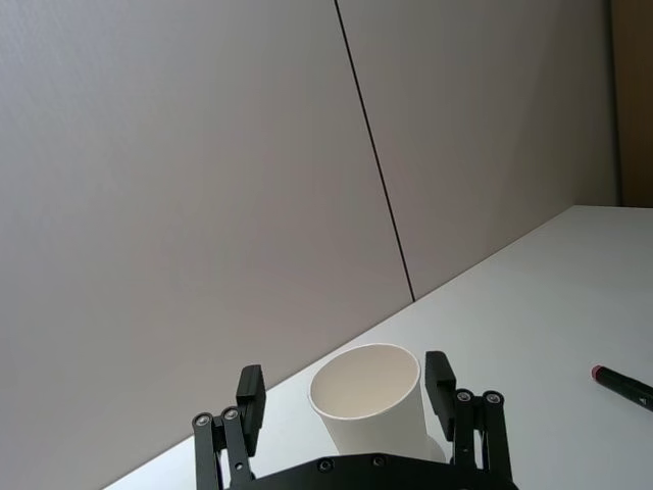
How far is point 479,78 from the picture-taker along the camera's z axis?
24.17 inches

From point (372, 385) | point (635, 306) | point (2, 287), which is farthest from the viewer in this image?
point (635, 306)

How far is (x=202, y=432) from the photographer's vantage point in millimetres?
154

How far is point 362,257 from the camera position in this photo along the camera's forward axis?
1.875ft

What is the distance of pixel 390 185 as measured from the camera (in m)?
0.577

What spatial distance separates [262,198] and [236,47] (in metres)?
0.173

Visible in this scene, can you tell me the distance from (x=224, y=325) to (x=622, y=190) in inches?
31.77

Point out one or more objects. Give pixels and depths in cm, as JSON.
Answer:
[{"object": "cup", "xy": [368, 401], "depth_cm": 35.1}]

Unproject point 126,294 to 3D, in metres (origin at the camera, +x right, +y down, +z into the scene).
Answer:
(-0.219, 0.060, 0.431)

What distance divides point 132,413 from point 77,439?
0.056m

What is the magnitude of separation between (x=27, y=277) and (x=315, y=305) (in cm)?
32.3

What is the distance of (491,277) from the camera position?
2.047 feet

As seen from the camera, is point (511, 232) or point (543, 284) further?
point (511, 232)

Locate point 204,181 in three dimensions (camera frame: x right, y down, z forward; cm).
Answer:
(-14.1, -6.5, 45.5)

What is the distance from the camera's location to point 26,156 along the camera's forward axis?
37.1cm

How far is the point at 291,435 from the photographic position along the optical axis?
43.3cm

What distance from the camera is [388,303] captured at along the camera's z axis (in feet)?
1.982

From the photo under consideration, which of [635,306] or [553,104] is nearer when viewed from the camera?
[635,306]
